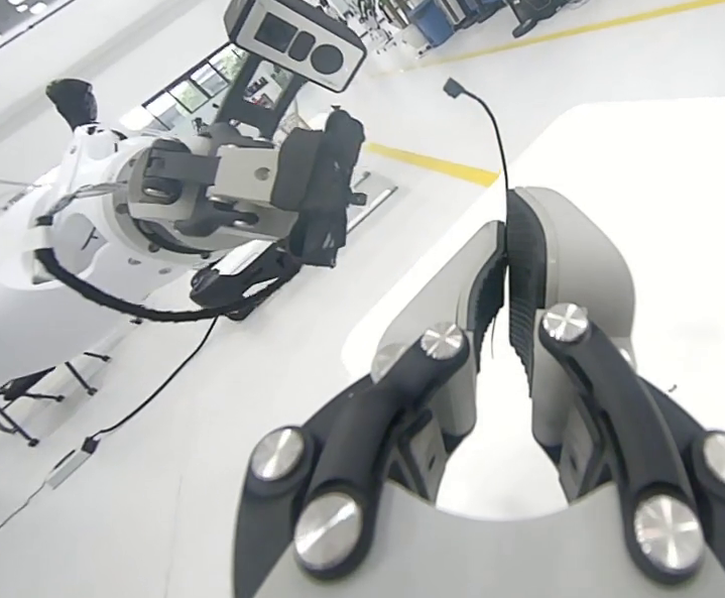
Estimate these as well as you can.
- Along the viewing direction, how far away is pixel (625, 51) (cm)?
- 201.6 cm or so.
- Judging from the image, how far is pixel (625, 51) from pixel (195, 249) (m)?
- It comes to 2.645 m.
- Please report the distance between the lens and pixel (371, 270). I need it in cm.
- 244.6 cm or so.
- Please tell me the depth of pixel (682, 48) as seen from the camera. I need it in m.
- Somewhere near 1.665 m.
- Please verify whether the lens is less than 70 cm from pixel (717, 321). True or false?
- True.
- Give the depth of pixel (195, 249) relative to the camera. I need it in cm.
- About 30.1 cm from the camera.
